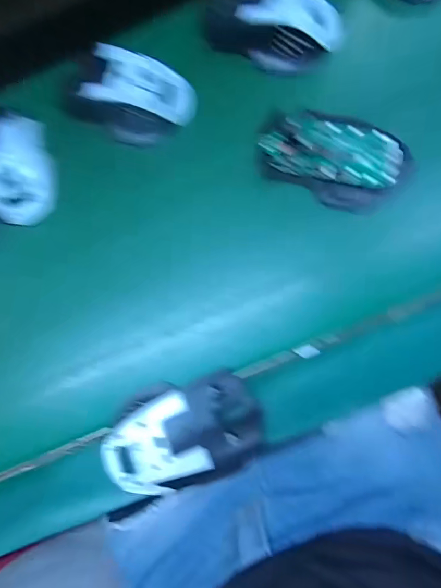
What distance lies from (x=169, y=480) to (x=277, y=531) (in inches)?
6.31

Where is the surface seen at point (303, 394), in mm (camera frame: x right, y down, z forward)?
(67, 81, 298)

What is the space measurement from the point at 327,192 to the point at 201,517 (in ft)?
1.116

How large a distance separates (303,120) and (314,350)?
18.3 centimetres

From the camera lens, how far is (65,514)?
0.272 m

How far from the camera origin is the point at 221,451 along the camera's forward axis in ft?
0.806

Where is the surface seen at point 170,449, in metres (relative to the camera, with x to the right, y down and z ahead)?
(-0.033, 0.102, 0.243)

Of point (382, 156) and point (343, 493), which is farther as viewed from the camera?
point (343, 493)

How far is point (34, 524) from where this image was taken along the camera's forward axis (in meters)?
0.275

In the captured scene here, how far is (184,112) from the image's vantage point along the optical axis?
32.0 cm

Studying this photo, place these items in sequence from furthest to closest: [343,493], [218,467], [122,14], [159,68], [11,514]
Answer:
[122,14], [343,493], [159,68], [11,514], [218,467]

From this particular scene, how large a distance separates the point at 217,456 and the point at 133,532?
0.821 ft

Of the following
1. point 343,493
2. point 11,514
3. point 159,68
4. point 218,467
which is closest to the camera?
point 218,467

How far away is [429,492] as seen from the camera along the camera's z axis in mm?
355

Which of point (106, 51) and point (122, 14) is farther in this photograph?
point (122, 14)

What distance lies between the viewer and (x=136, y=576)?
39.9 cm

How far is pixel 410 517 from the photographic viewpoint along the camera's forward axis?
0.340 meters

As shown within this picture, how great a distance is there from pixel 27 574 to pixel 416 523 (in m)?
0.537

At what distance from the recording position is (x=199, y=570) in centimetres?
36.5

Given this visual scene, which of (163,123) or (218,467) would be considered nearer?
(218,467)

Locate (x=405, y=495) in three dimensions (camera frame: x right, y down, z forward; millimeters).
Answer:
(175, 190, 348)

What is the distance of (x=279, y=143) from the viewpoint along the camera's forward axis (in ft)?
0.947

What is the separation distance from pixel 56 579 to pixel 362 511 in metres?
0.467
